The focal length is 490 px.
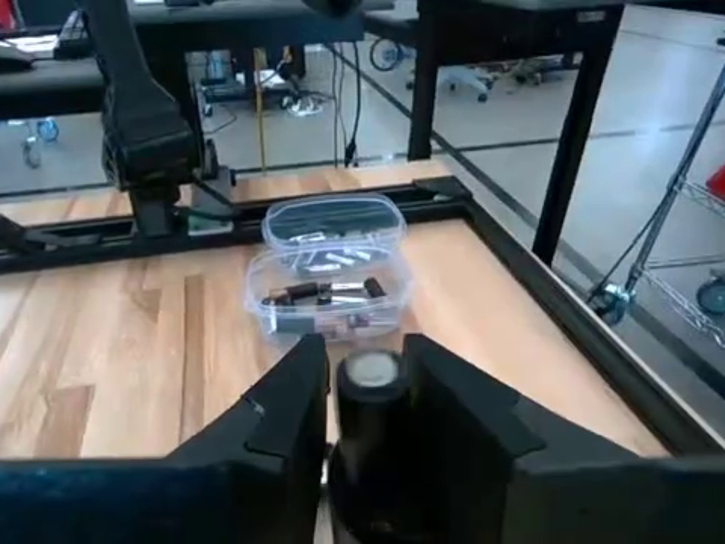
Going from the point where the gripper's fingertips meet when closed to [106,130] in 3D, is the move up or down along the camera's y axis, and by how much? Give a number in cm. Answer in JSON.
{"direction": "up", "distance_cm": 16.1}

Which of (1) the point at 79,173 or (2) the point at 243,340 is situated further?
(1) the point at 79,173

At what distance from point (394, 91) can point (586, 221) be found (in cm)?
210.9

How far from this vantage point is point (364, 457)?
0.296 ft

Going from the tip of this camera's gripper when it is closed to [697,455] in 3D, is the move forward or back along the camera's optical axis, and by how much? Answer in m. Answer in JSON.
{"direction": "forward", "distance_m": 0.225}

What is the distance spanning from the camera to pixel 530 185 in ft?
8.102

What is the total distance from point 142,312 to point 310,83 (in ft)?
11.901

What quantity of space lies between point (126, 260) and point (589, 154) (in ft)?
9.158

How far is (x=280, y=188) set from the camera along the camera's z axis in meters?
0.665

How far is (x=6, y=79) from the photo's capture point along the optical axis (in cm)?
69.3

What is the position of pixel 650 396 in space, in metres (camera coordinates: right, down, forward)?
(0.209, 0.091, 0.373)

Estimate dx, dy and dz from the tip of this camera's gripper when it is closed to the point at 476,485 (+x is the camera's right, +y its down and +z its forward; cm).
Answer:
(1.5, 1.2, -3.9)

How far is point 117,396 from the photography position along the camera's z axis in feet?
1.222

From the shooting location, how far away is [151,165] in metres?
0.479

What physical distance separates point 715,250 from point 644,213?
45.5cm

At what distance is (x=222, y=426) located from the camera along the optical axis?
63 millimetres

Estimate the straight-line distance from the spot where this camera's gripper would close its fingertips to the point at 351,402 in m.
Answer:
0.023

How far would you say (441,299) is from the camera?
0.485 m

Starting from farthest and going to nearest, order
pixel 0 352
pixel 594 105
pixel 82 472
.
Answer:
1. pixel 594 105
2. pixel 0 352
3. pixel 82 472

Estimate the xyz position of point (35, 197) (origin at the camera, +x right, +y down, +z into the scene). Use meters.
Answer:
(-1.618, -0.370, 2.274)

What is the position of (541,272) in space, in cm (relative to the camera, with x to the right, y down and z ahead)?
(17.5, 0.1, 49.9)

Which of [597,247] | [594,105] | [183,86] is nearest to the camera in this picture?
[183,86]

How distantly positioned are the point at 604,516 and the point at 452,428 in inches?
1.35

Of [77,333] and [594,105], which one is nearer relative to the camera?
[77,333]

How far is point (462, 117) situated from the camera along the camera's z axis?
3.356m

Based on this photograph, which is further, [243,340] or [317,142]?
[317,142]

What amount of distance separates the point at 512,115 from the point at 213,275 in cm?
327.1
